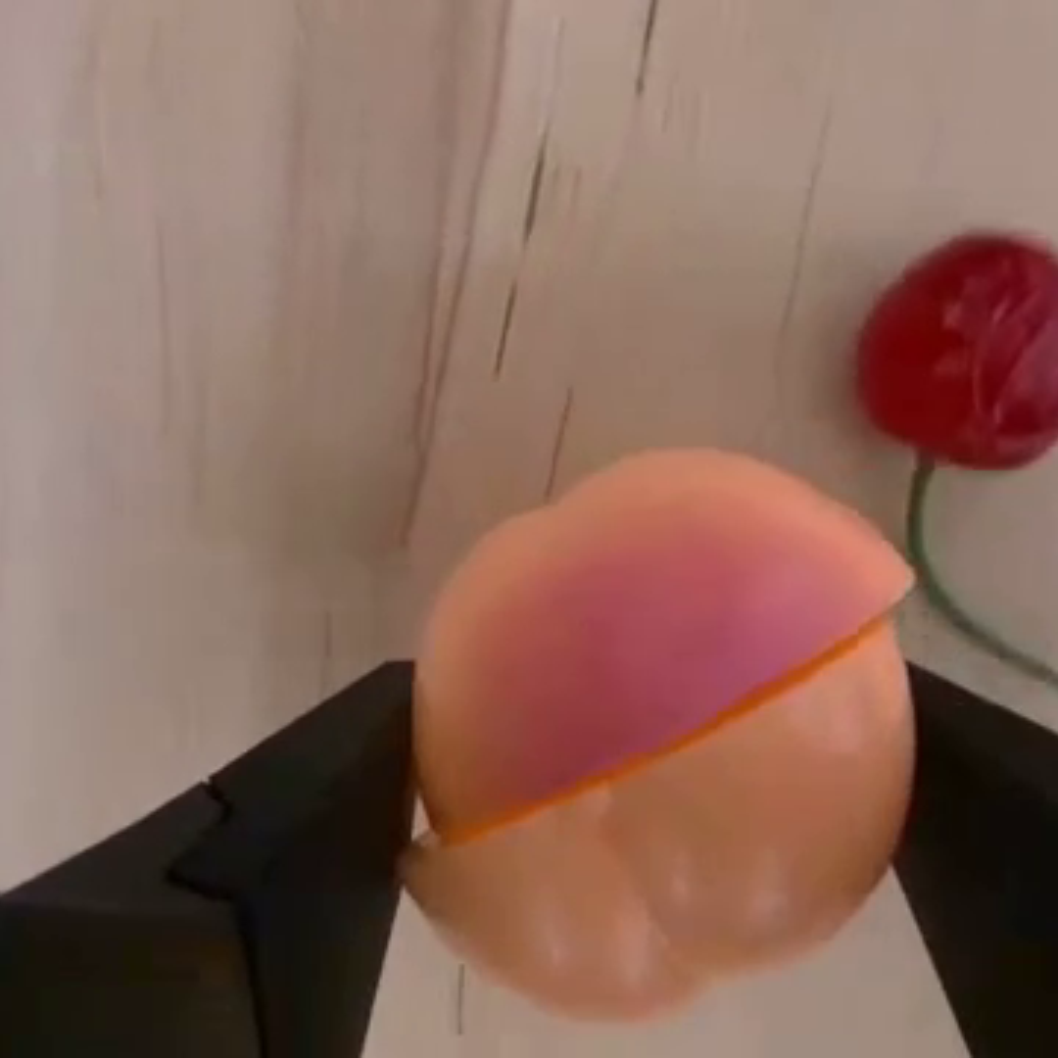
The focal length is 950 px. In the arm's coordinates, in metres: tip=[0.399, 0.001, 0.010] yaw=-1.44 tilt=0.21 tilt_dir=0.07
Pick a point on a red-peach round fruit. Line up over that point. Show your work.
Red-peach round fruit: at (665, 706)
Going straight down, the gripper lands at: (662, 696)
Offset right in the image ≈ -0.003 m
Offset up in the image ≈ 0.008 m
Image right, in the arm's axes = (cos(yaw), sin(yaw)) = (cos(-1.44), sin(-1.44)) = (0.130, -0.991)
Image up, in the arm's axes = (-sin(yaw), cos(yaw)) = (0.991, 0.130)
Move = offset right · image right + offset up · image up = -0.003 · (0.130, -0.991) + 0.008 · (0.991, 0.130) = (0.008, 0.004) m
New position = tip + move = (0.399, 0.001) + (0.008, 0.004) = (0.407, 0.005) m
Distance to move = √(0.008² + 0.004²) = 0.009 m
Lined up to begin with (within 0.02 m)? 0.009 < 0.02, so yes
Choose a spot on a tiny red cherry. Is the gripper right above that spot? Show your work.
Tiny red cherry: at (971, 348)
Going straight down, the gripper lands at: (662, 696)
Offset right in the image ≈ 0.033 m
Offset up in the image ≈ 0.040 m
Image right, in the arm's axes = (cos(yaw), sin(yaw)) = (cos(-1.44), sin(-1.44)) = (0.130, -0.991)
Image up, in the arm's axes = (-sin(yaw), cos(yaw)) = (0.991, 0.130)
Move = offset right · image right + offset up · image up = 0.033 · (0.130, -0.991) + 0.040 · (0.991, 0.130) = (0.044, -0.028) m
New position = tip + move = (0.399, 0.001) + (0.044, -0.028) = (0.443, -0.027) m
Distance to move = √(0.044² + (-0.028)²) = 0.052 m
Lined up (within 0.02 m)? 0.052 ≥ 0.02, so no
